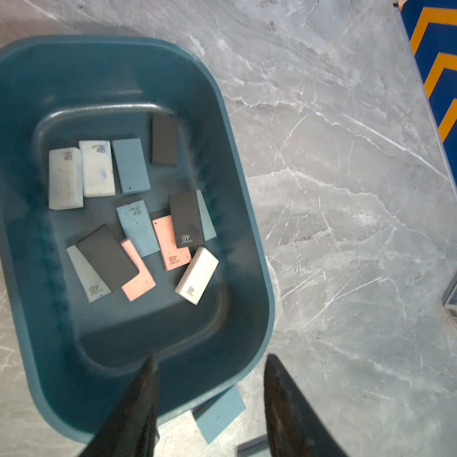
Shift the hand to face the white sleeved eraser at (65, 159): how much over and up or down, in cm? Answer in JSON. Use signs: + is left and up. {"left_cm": 11.8, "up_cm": 3.9}
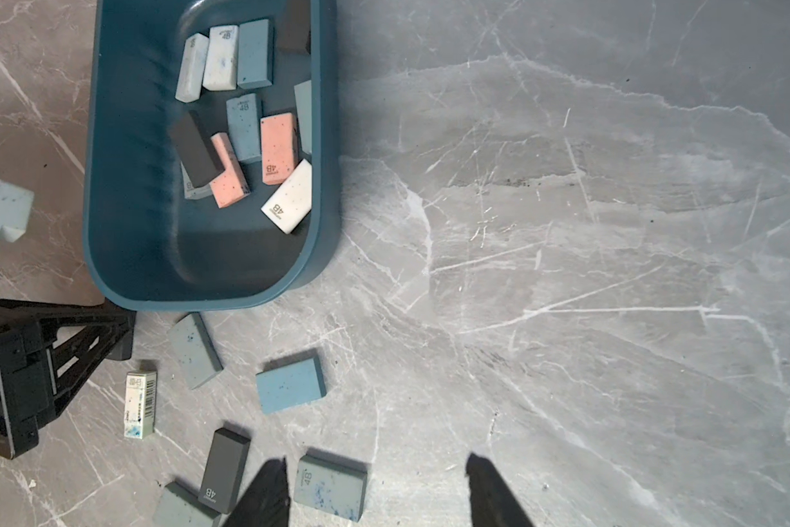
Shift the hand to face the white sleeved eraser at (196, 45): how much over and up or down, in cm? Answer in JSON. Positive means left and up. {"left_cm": 14.0, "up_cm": 6.2}
